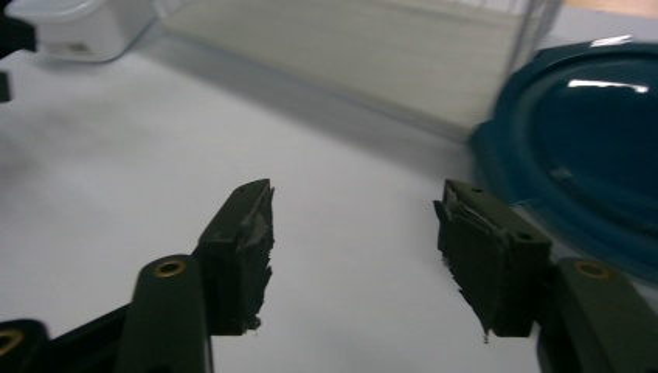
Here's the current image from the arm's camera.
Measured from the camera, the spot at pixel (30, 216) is 28 cm away.
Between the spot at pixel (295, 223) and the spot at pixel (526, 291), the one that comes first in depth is the spot at pixel (526, 291).
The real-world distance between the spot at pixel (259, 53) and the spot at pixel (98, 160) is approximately 18 cm.
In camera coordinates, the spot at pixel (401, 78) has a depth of 28 cm.
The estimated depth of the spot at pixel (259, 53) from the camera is 33 cm.
